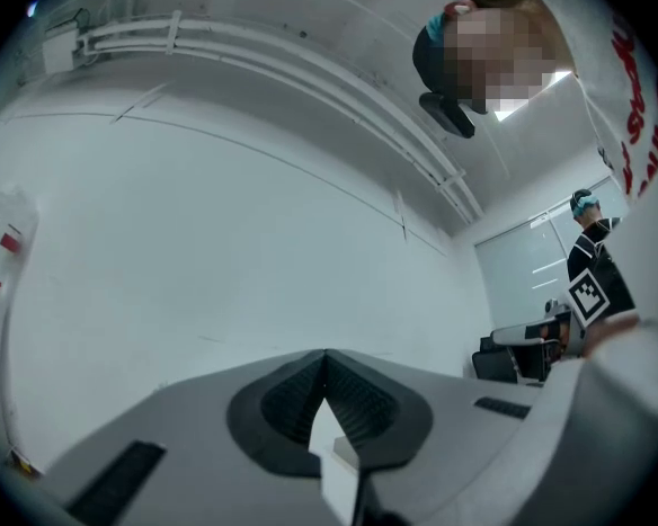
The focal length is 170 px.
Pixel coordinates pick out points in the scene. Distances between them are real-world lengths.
The spot at (295, 332) and the spot at (212, 339) sit about 13 in from each other.
Between the spot at (330, 282) and the spot at (213, 205), the distance is 26 in.
The distance from the camera to the spot at (212, 339) comes out to 19 in.
The range from the camera to the spot at (330, 282) is 33 in.
The distance from the camera to the spot at (458, 185) exceeds that to the spot at (295, 332) by 37 in.
